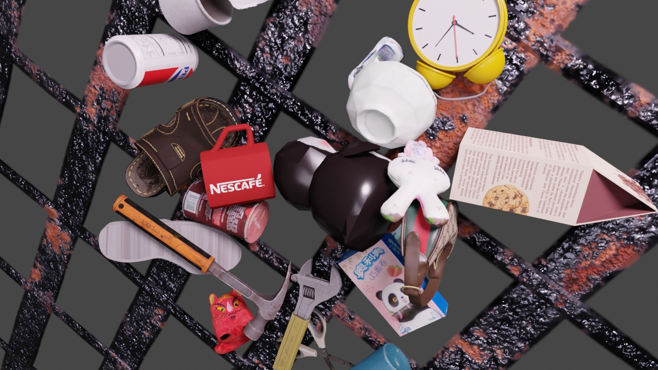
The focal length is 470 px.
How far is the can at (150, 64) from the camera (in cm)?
68.4
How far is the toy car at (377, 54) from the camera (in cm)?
62.5
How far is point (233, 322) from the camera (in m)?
0.811
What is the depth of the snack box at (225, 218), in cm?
76.2
